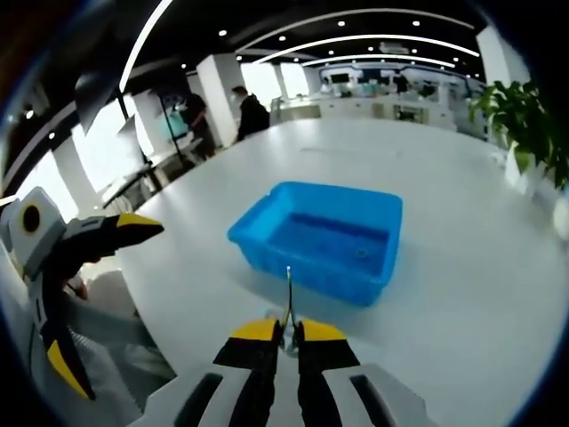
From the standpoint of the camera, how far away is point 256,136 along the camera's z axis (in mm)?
888

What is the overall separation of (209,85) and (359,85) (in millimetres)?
3516

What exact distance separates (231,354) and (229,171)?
21.59 inches

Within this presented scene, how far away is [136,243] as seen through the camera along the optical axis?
131 millimetres

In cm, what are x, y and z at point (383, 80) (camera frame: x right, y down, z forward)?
(237.2, -361.9, 308.9)

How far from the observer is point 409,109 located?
2.676 m

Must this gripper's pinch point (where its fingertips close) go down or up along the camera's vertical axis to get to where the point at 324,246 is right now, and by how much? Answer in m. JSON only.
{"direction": "up", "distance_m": 0.039}

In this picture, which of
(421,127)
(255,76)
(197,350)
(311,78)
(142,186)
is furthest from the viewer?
(311,78)

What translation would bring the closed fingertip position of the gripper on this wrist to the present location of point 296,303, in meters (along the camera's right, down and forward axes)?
(0.006, 0.014, 0.055)

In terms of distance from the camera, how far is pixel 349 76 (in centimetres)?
331.2

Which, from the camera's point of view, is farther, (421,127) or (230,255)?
(421,127)

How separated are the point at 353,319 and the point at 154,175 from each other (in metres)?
0.973

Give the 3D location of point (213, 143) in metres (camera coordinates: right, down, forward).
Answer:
(-0.951, -1.108, 2.164)

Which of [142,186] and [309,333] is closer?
[309,333]

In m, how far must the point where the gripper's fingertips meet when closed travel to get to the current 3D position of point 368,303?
0.078

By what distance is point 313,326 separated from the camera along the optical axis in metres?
0.091

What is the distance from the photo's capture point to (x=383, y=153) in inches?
16.44

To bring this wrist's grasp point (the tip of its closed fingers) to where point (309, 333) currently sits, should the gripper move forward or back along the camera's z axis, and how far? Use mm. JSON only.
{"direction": "back", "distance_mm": 42}

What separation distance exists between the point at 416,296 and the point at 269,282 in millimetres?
162

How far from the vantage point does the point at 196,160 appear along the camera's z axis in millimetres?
2032

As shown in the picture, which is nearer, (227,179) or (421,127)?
(227,179)

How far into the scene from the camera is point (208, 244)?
288mm

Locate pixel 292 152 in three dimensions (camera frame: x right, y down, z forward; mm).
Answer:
(19, -228, 536)

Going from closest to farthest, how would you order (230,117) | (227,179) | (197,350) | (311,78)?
(197,350), (227,179), (230,117), (311,78)

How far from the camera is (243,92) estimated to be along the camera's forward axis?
1.527 m

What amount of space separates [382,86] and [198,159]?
449.0 cm

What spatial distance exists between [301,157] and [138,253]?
47.8cm
